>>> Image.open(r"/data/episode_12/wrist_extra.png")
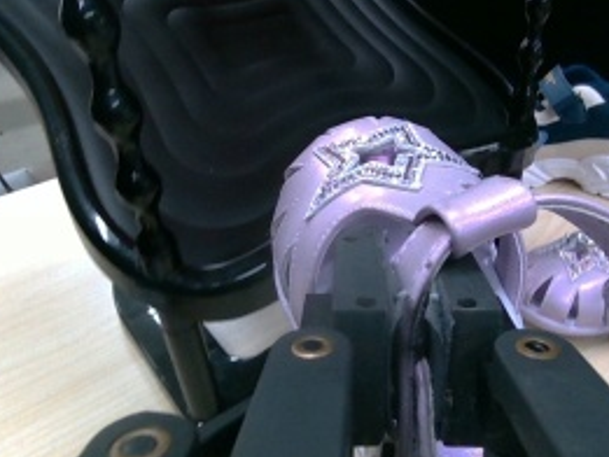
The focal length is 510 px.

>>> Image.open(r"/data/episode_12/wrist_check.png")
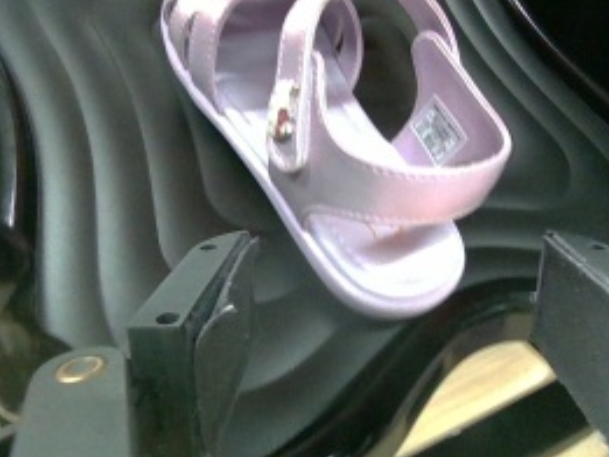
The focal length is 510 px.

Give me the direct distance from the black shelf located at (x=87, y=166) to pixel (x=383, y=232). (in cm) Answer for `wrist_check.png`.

11.0

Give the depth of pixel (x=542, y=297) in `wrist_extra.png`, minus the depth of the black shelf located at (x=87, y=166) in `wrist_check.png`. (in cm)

9.9

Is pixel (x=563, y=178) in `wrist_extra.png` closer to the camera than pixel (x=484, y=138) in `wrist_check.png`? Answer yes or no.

no

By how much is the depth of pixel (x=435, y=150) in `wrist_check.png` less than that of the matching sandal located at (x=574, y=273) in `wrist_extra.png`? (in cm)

10.7

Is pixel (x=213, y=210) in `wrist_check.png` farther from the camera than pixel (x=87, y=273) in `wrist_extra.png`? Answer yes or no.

no

